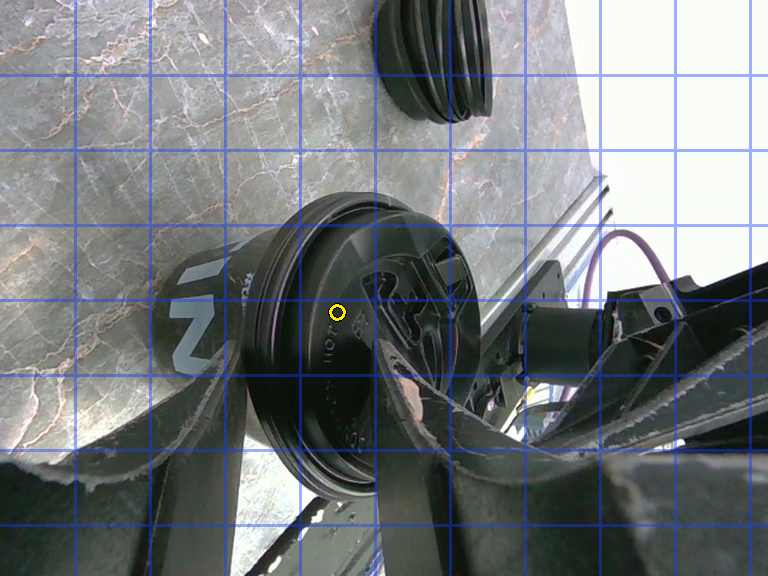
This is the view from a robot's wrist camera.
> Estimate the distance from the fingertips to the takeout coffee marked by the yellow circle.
about 2.1 cm
